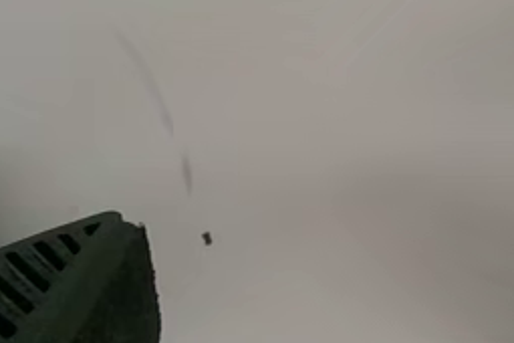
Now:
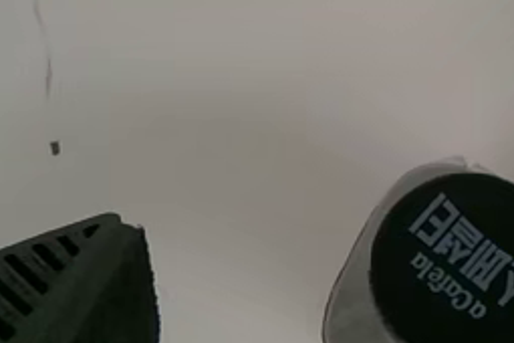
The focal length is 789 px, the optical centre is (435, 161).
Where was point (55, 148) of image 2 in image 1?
[207, 238]
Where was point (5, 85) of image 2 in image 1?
[147, 190]
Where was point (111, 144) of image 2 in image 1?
[260, 228]
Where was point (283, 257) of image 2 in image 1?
[443, 305]
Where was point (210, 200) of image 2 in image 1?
[364, 265]
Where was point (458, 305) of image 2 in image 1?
out of view
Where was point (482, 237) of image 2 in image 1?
out of view
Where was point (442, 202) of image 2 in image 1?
out of view
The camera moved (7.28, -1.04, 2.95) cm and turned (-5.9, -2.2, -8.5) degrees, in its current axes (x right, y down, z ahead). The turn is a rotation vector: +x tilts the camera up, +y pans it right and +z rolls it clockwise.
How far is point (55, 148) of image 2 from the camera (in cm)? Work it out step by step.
Same point in image 1: (207, 238)
Lens distortion: small
Without the rotation = (207, 238) rotated by (5.9, 2.2, 8.5) degrees = (237, 125)
Parallax in x = 237 - 55 = 182 px
Pixels from centre = 237 - 435 = -198 px
Depth = (focal length * move right - pixels from centre * move ahead) / parallax = (789 * 7.28 - (-198) * 2.95) / 182 = (5743.92 - (-584.1)) / 182 = 6328.02 / 182 = 34.8 cm
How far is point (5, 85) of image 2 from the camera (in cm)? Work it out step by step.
Same point in image 1: (147, 190)
Lens distortion: too large to triangulate
Depth ≈ 35.4 cm
